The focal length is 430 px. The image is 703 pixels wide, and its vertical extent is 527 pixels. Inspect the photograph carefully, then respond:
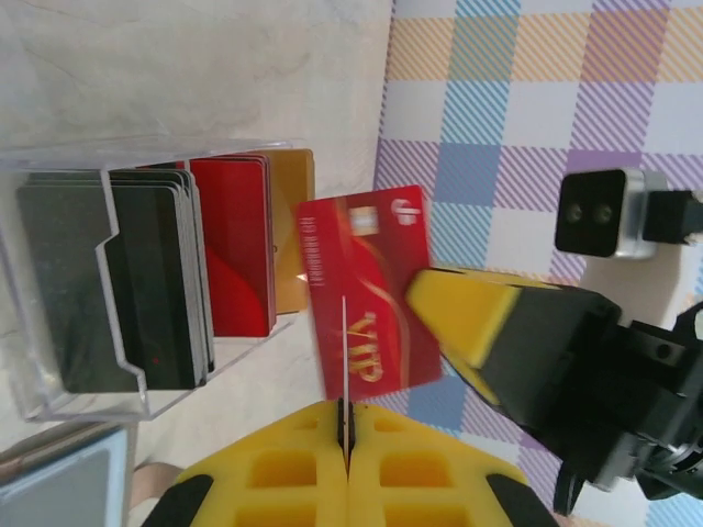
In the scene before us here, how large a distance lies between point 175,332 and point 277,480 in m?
0.114

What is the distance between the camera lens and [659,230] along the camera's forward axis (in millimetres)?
181

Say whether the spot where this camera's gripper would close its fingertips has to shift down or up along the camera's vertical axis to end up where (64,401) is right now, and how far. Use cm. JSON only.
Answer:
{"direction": "down", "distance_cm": 2.4}

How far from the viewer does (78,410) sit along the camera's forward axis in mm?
192

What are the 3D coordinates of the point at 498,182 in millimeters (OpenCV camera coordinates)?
(222, -119, 624)

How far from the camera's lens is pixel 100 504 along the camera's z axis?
7.79 inches

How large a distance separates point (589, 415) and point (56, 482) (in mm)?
217

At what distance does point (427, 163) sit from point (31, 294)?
0.571 m

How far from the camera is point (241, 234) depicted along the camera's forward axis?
19.2 cm

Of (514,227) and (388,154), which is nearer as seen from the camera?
(514,227)

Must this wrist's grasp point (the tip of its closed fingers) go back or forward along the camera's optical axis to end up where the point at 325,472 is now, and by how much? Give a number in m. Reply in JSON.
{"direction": "back", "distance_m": 0.030}

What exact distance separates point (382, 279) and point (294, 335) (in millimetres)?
258

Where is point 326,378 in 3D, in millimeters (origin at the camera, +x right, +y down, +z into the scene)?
(-7, 45, 173)

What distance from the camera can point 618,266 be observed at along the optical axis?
7.83 inches

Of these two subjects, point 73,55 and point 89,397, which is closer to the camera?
point 73,55

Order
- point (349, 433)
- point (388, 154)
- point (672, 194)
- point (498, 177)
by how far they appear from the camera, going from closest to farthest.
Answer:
point (349, 433), point (672, 194), point (498, 177), point (388, 154)

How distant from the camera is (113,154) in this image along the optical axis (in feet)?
0.630

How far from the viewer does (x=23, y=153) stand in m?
0.156

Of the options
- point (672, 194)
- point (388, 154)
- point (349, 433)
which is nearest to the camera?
point (349, 433)

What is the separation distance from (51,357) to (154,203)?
0.271ft

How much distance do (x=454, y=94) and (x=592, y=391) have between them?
55.1cm

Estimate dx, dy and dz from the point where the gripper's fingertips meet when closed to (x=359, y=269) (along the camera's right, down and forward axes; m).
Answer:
(0.005, -0.033, 0.080)

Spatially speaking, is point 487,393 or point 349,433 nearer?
point 349,433

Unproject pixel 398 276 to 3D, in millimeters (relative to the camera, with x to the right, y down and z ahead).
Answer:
(22, 5, 176)

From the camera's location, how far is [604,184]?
19.6 centimetres

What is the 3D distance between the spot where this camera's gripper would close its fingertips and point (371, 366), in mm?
86

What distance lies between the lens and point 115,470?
0.671 ft
